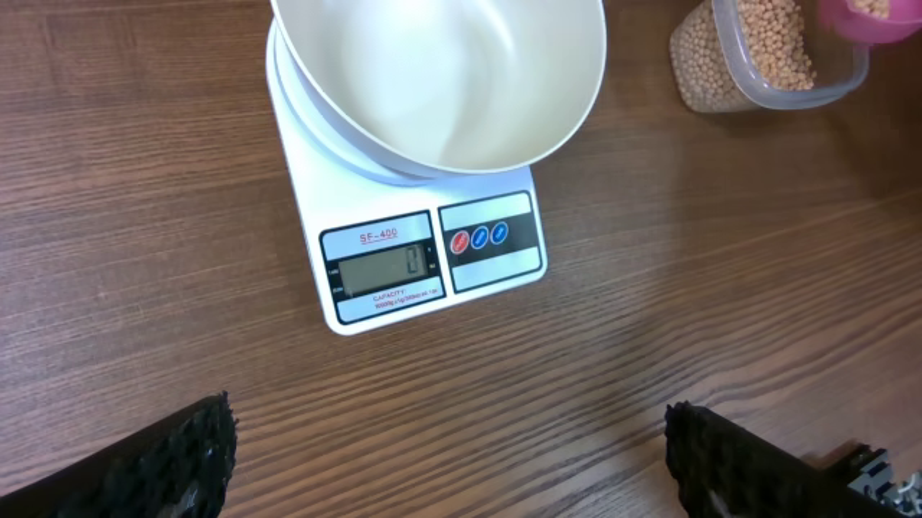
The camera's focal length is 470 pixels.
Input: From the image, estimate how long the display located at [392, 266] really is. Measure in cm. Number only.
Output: 5.1
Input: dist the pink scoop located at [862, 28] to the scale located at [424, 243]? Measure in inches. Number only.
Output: 13.1
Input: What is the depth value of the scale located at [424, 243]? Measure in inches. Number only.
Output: 11.2
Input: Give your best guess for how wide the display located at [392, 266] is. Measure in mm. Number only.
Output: 20
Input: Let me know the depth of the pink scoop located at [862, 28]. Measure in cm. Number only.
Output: 31.7
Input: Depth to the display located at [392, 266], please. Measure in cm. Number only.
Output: 27.8
